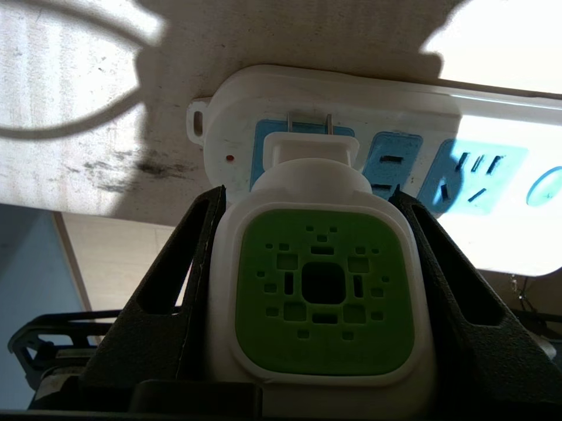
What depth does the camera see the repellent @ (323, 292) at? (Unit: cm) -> Close to 9 cm.
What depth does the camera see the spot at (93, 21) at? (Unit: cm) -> Close to 14 cm.
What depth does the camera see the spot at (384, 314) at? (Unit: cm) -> Close to 8 cm.
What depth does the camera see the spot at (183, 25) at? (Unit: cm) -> Close to 14 cm.
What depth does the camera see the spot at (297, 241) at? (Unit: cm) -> Close to 9 cm.
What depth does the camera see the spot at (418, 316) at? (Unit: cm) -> Close to 8 cm.
